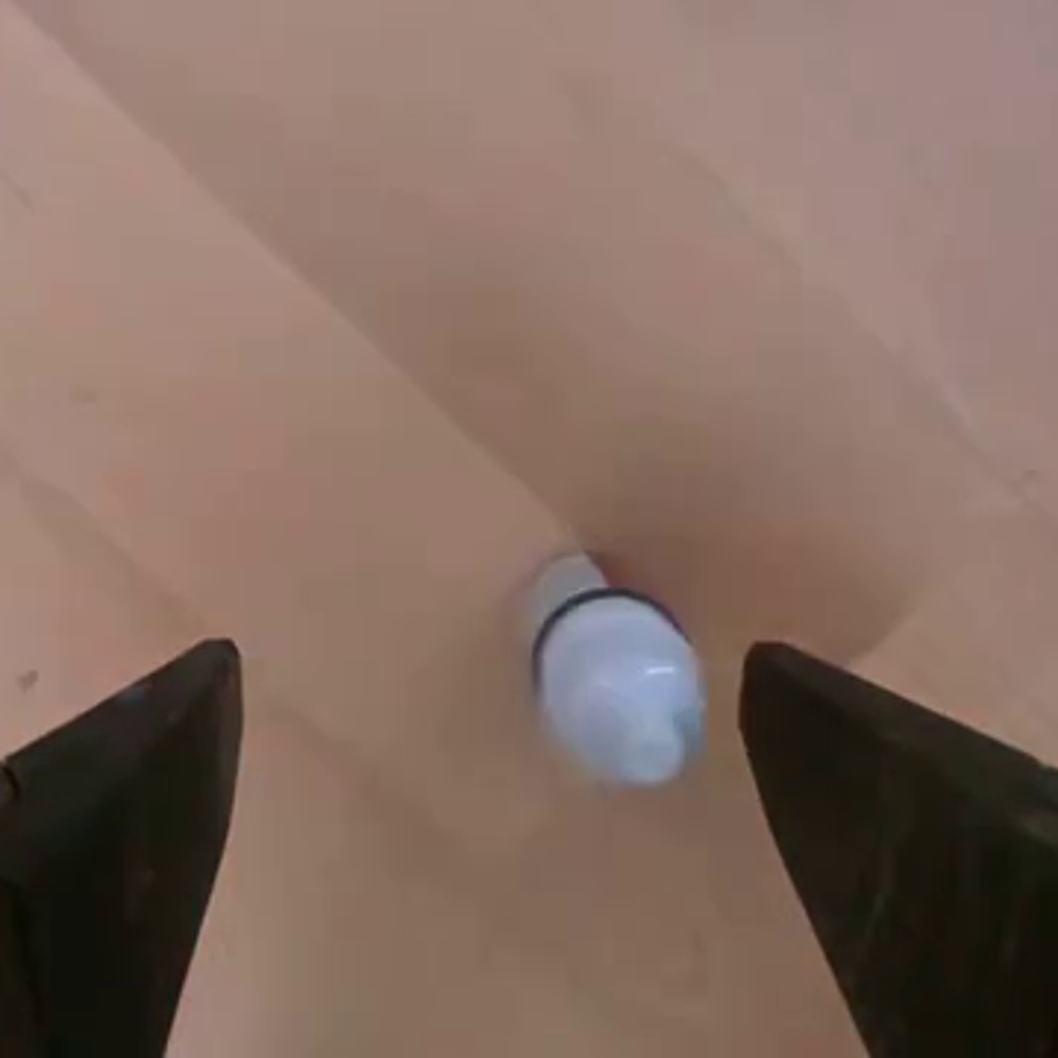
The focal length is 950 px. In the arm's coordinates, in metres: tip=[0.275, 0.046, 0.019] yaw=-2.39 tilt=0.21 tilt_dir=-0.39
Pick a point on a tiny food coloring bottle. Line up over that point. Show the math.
Tiny food coloring bottle: pixel (609, 683)
Going straight down, the gripper lands at: (512, 616)
Offset right in the image: about 0.010 m
Offset up in the image: about 0.002 m
Image right, in the arm's axes = (cos(yaw), sin(yaw)) = (cos(-2.39), sin(-2.39)) = (-0.731, -0.683)
Image up, in the arm's axes = (-sin(yaw), cos(yaw)) = (0.683, -0.731)
Move = offset right * image right + offset up * image up = 0.010 * (-0.731, -0.683) + 0.002 * (0.683, -0.731) = (-0.006, -0.008) m
Target = tip + move = (0.275, 0.046) + (-0.006, -0.008) = (0.269, 0.038) m
Length of the move = sqrt((-0.006)^2 + (-0.008)^2) = 0.010 m
Lined up before moving (within 0.02 m)? 0.010 < 0.02, so yes
